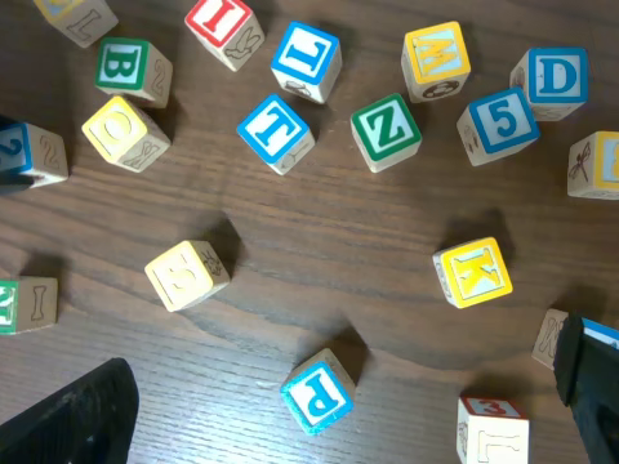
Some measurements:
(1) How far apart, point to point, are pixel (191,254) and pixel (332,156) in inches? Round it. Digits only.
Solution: 4
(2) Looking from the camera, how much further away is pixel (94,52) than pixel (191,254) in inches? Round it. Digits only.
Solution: 2
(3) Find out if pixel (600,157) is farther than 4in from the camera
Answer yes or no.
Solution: yes
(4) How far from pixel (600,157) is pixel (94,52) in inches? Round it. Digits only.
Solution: 12
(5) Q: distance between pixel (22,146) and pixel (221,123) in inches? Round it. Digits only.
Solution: 4
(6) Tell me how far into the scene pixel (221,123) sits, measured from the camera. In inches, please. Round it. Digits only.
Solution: 10
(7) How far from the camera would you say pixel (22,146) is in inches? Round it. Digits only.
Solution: 10
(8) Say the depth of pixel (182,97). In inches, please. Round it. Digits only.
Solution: 11
